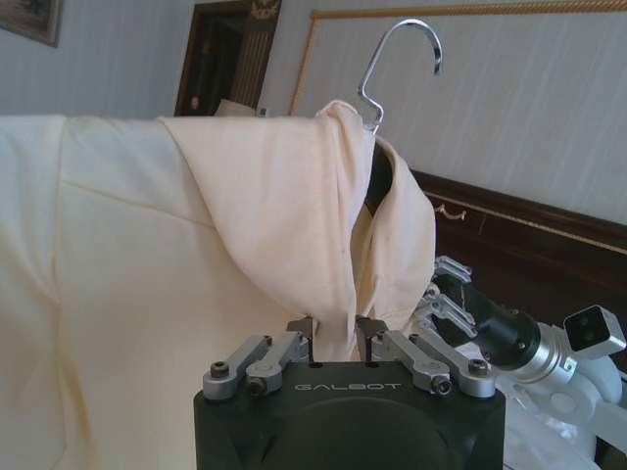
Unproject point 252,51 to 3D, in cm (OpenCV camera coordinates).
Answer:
(-45.4, -135.7, 276.1)

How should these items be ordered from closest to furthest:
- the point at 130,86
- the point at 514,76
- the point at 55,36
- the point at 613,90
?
the point at 613,90 → the point at 514,76 → the point at 55,36 → the point at 130,86

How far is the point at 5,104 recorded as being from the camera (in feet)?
8.818

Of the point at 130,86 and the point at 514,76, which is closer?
the point at 514,76

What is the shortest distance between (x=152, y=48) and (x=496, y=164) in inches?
117.62

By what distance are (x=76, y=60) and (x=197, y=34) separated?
0.997 meters

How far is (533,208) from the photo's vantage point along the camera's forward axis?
1518 millimetres

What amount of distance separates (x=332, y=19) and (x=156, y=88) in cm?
187.2

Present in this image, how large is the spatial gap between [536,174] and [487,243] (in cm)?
33.4

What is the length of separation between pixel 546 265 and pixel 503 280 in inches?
6.99

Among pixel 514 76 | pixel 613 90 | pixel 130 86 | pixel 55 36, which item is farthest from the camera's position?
pixel 130 86

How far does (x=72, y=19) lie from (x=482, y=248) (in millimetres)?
3174

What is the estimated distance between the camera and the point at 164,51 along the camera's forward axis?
10.918 feet

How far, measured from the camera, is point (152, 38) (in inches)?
126.83

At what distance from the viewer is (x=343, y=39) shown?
2220 mm

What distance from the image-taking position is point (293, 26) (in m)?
2.504

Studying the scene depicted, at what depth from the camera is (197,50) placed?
3.378 metres

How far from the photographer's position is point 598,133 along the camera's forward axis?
141.9 centimetres

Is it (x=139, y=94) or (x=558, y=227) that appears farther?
(x=139, y=94)

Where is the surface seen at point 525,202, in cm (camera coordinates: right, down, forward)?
(84.3, -15.2, 154.1)

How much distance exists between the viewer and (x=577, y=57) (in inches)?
58.05

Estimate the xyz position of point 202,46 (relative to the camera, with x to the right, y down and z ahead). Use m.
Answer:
(-0.996, -1.706, 3.376)

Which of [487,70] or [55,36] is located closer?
[487,70]
